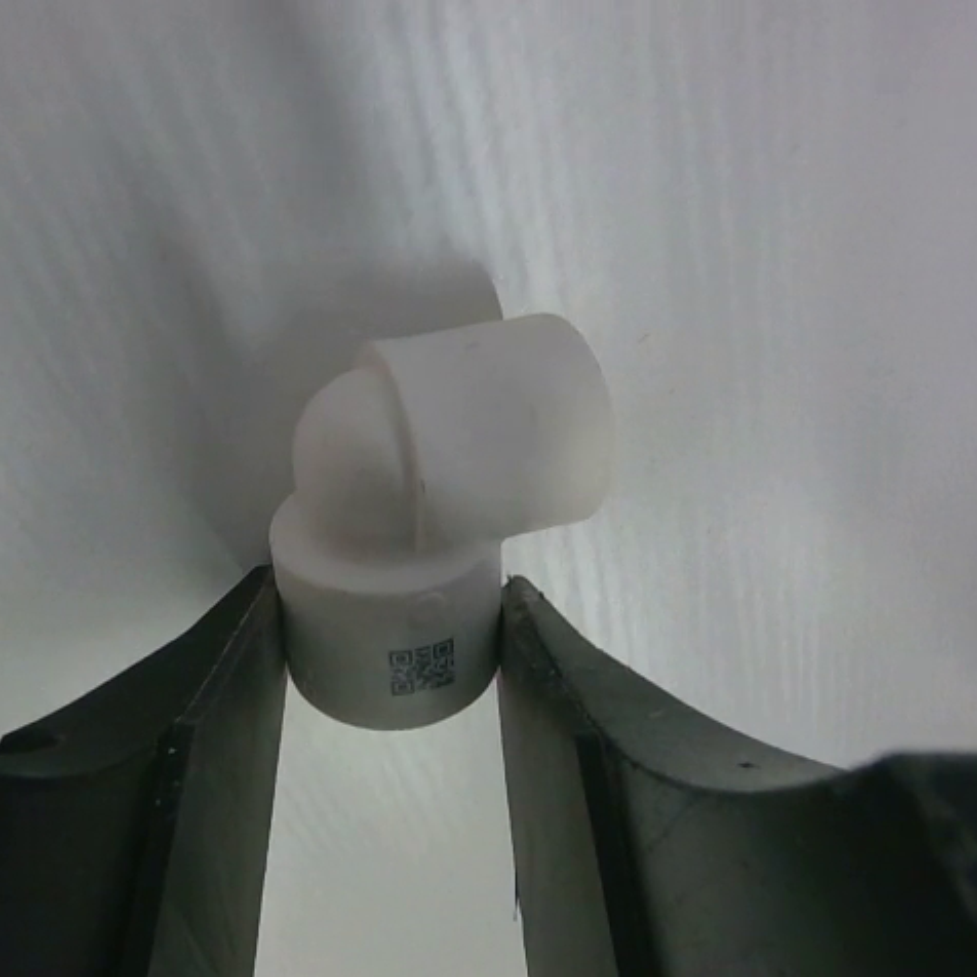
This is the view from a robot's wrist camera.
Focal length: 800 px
### Could a parallel gripper set to 2 cm close around the short white plastic fitting near (x=462, y=440)?
nope

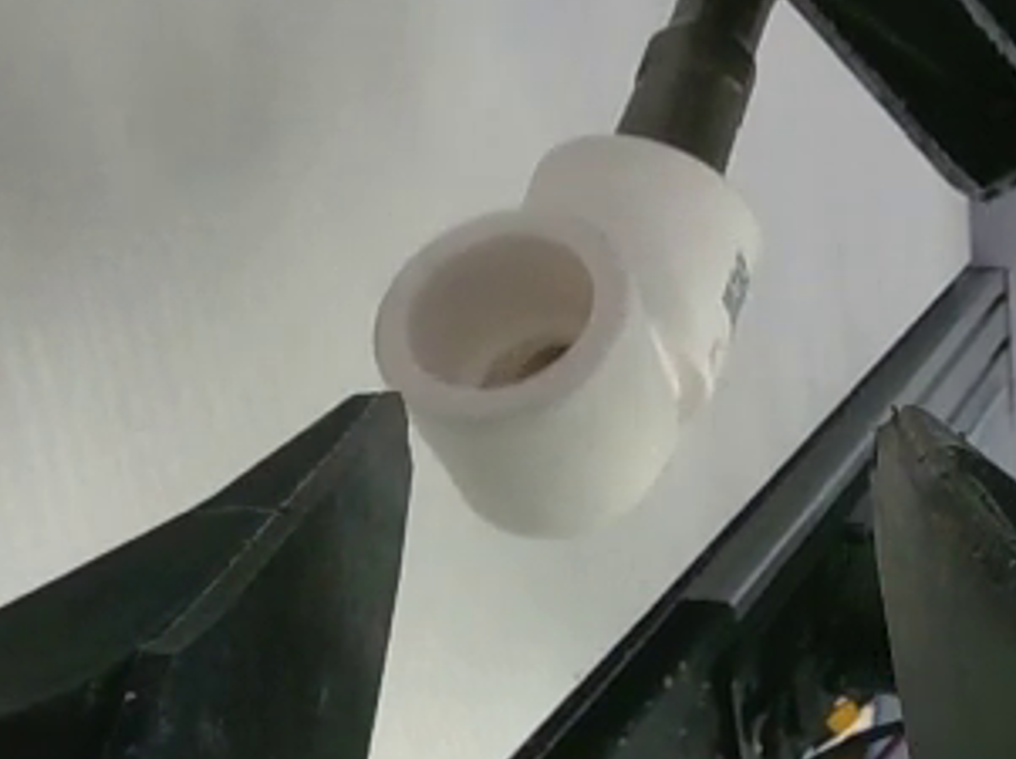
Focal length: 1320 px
### Could a parallel gripper set to 2 cm close around the white plastic fitting near (x=551, y=339)?
nope

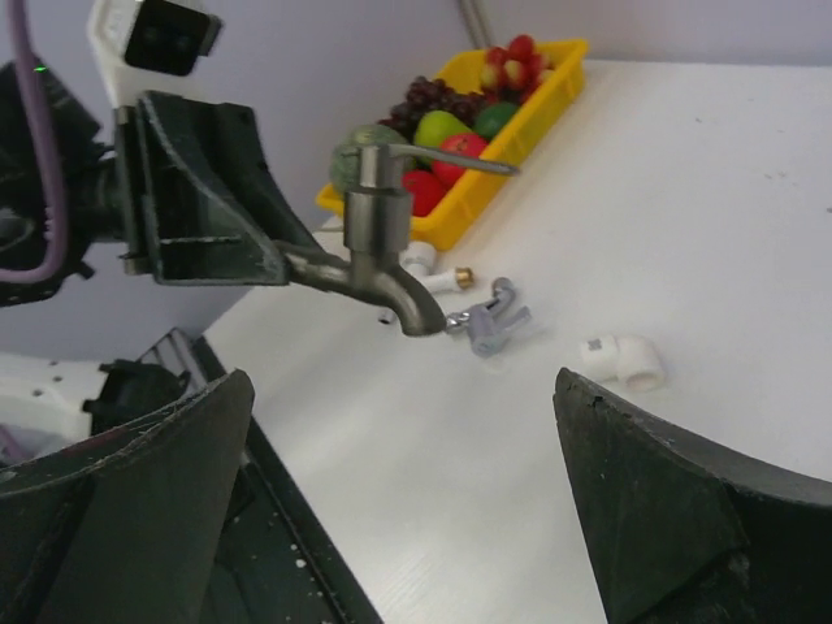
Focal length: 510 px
### Could a parallel gripper set to 7.7 cm close around the white elbow fitting near (x=625, y=358)?
yep

